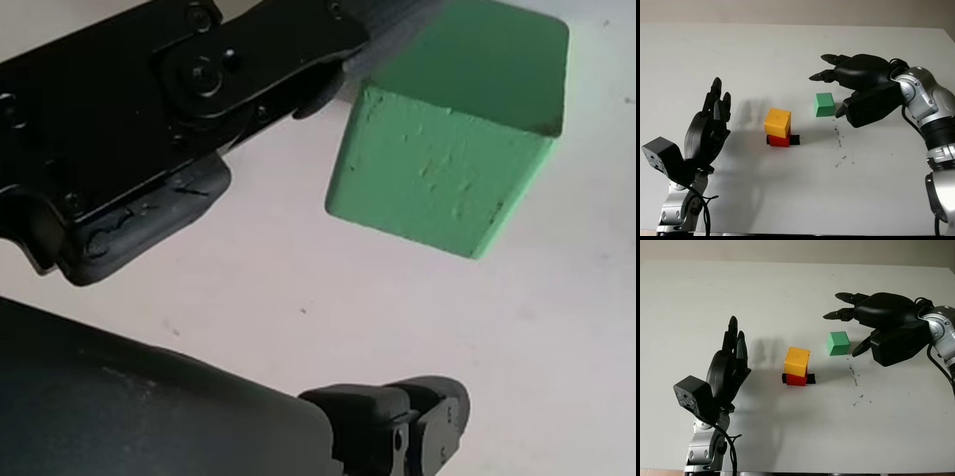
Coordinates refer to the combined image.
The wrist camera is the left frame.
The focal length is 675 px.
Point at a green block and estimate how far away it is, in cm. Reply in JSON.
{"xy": [448, 125], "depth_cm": 15.8}
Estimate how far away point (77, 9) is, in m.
0.223
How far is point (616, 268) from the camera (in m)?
0.246
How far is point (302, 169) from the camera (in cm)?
25.5
